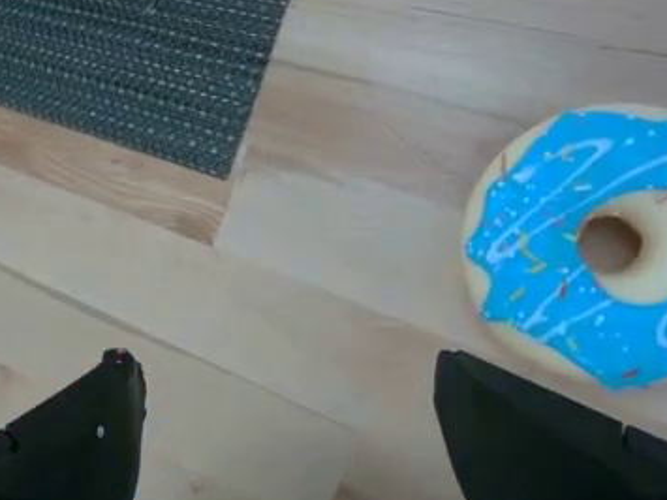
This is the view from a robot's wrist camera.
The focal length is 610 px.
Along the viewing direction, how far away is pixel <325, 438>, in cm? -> Pixel <325, 438> sits about 22.8 cm away.
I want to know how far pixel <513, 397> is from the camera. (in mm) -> 89 mm.
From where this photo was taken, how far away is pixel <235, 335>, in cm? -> 23.8 cm, roughly.
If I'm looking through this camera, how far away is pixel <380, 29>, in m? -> Close to 0.236 m.
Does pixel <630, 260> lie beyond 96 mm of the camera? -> Yes.
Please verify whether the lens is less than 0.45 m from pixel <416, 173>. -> Yes.
